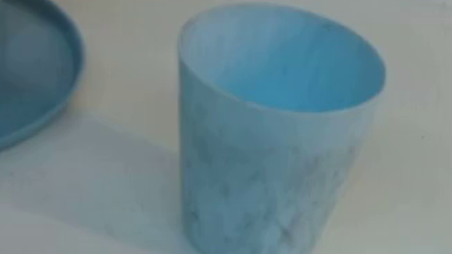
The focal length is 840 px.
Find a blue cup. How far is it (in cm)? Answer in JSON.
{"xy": [282, 85], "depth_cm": 36.4}
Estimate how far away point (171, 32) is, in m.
0.49
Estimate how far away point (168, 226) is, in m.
0.37
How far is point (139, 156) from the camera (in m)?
0.40
